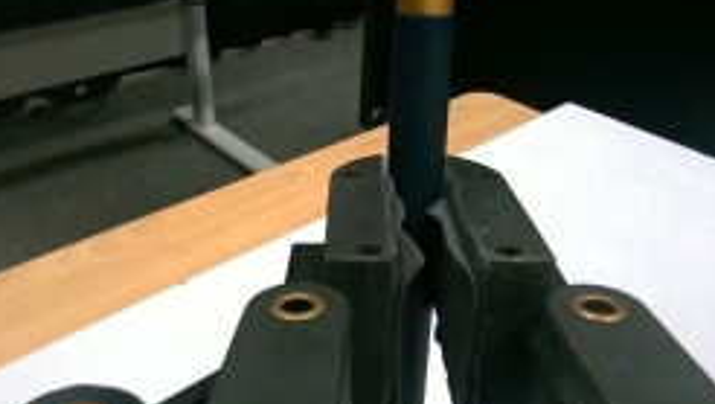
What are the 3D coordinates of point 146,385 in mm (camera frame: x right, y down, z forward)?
(-98, 85, 290)

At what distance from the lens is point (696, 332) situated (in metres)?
0.337

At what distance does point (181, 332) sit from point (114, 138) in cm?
174.4

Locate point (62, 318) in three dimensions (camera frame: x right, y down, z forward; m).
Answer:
(-0.164, 0.065, 0.348)

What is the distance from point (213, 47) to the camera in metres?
2.475

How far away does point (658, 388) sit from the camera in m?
0.061

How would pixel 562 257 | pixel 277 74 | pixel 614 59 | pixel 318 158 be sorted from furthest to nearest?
pixel 277 74
pixel 614 59
pixel 318 158
pixel 562 257

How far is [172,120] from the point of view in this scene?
6.637ft

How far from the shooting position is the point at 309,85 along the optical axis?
2.332m

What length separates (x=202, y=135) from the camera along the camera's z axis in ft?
6.271

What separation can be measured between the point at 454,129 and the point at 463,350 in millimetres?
498

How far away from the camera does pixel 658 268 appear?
38.5 cm

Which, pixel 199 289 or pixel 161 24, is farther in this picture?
pixel 161 24

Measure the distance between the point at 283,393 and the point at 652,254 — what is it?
1.280 feet

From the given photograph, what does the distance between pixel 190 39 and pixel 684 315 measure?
1.632 m

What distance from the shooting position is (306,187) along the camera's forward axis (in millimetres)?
482

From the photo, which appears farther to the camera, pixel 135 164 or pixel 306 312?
pixel 135 164
